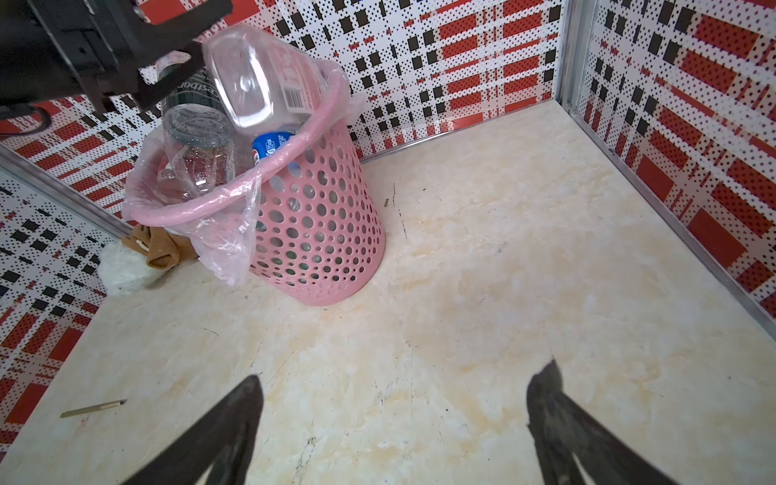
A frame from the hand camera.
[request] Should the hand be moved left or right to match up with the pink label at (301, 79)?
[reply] Left
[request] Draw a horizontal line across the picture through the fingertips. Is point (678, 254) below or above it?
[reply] Above
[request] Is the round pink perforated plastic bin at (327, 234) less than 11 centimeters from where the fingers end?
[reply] No
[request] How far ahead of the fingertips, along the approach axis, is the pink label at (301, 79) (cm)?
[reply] 23.6 centimeters
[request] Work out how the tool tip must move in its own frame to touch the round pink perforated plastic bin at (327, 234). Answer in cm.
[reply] 7.8 centimeters to the left, 5.3 centimeters down, 23.2 centimeters forward
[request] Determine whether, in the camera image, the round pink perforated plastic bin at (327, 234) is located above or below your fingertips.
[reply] Above
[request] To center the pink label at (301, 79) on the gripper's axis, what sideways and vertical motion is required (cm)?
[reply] 8.9 centimeters to the left, 9.9 centimeters up
